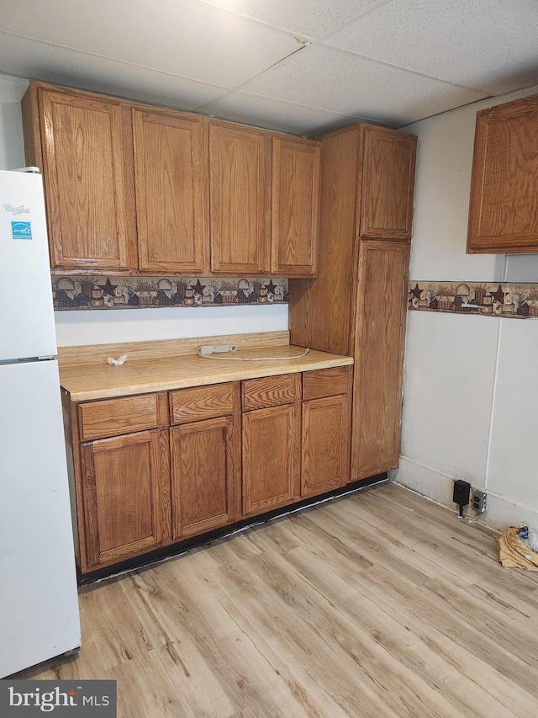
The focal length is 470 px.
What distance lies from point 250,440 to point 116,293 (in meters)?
1.09

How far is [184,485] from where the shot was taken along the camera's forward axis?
2.35 metres

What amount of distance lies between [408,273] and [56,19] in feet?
7.22

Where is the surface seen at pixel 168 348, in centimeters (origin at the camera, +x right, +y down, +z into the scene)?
(-59, -6, 280)

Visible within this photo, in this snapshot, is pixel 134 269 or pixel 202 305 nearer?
pixel 134 269

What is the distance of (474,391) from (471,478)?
51 centimetres

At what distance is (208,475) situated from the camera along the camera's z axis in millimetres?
2424

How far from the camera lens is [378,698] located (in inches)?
63.8

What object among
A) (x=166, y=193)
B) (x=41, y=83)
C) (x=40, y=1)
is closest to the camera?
(x=40, y=1)

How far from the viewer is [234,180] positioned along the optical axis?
2.59 m

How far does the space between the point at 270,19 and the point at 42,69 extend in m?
1.10

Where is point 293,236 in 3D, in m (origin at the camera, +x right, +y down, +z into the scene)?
(0.15, -0.73, 2.85)

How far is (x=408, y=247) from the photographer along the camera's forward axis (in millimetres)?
2959

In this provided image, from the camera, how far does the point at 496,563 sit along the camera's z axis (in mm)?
2357

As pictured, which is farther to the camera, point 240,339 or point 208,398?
point 240,339

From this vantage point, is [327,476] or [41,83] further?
[327,476]

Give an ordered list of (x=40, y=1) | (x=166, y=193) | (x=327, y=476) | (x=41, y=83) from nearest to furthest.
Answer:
(x=40, y=1) < (x=41, y=83) < (x=166, y=193) < (x=327, y=476)

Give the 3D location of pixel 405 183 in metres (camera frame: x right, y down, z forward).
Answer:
(0.82, -1.05, 2.86)

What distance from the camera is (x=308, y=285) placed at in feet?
10.2

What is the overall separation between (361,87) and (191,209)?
102 centimetres

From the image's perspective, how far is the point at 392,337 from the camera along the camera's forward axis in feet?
9.82

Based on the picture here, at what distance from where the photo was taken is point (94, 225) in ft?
7.26

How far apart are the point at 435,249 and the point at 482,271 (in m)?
0.34
